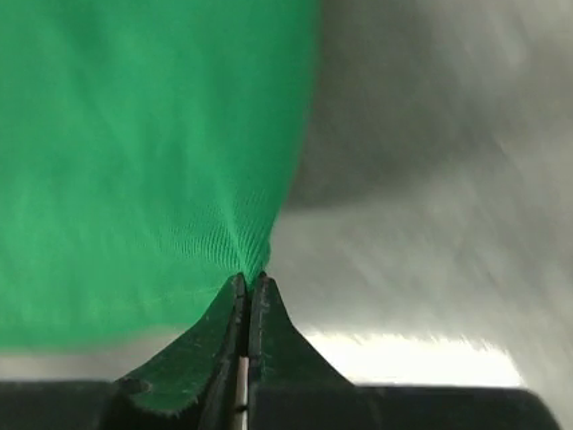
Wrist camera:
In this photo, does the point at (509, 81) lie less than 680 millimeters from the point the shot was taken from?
Yes
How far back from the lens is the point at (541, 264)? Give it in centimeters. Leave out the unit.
27.1
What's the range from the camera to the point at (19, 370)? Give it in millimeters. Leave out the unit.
554
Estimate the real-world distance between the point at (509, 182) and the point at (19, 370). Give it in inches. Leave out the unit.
20.6
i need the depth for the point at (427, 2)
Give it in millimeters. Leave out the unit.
294
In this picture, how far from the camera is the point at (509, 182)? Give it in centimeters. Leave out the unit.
27.7
